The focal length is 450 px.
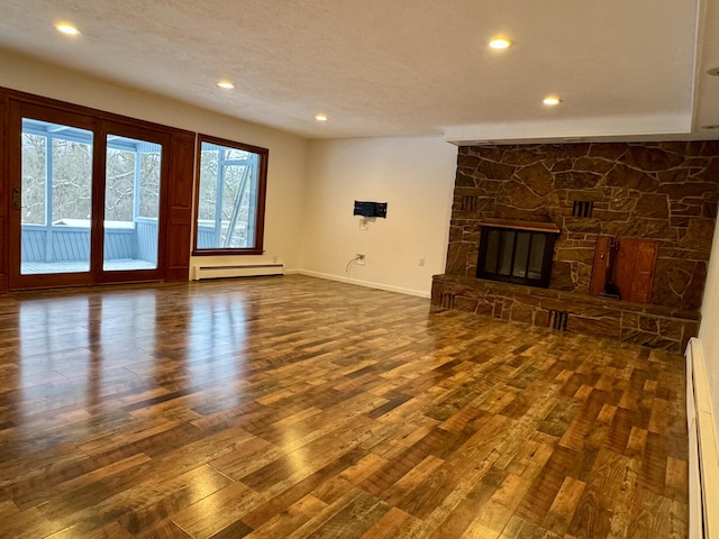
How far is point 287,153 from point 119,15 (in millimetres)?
4408

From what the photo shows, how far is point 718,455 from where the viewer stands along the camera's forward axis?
179 centimetres

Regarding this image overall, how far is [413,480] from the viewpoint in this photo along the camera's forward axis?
6.19 ft

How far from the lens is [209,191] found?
6.63m

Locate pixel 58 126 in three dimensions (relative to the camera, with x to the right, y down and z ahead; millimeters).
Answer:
(-3284, -1565, 4914)

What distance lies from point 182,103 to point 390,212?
329 cm

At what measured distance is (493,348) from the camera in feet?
13.3

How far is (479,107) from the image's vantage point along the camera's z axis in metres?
4.73

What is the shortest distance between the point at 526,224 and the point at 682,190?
5.36ft

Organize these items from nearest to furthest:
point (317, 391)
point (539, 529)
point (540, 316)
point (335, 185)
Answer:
point (539, 529)
point (317, 391)
point (540, 316)
point (335, 185)

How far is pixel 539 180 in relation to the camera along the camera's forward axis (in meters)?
5.67

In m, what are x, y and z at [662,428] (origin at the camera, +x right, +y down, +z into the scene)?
(1.75, 0.92, 2.60)

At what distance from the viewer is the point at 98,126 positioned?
204 inches

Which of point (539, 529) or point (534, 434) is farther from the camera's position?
point (534, 434)

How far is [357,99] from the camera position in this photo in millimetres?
4852

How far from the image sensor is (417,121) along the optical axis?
567 cm

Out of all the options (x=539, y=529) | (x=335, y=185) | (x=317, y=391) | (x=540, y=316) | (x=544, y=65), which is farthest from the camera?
(x=335, y=185)

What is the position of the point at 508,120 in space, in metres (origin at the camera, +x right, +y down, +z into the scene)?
(1.73, -1.73, 5.24)

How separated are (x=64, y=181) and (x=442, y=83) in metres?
4.23

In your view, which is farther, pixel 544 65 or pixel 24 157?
pixel 24 157

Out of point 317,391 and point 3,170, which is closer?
point 317,391

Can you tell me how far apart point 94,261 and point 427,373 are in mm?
4351

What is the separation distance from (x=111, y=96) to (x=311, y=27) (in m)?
3.38
